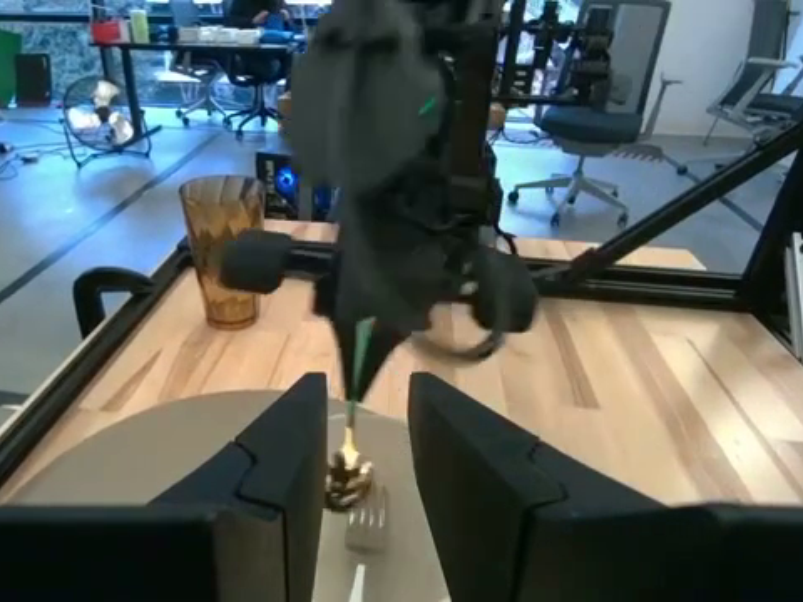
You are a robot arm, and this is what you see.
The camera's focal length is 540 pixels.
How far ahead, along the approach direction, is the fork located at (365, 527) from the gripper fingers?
About 212 mm.
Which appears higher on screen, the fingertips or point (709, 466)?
The fingertips.
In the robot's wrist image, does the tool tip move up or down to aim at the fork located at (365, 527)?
Down.
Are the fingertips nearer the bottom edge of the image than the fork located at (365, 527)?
No.
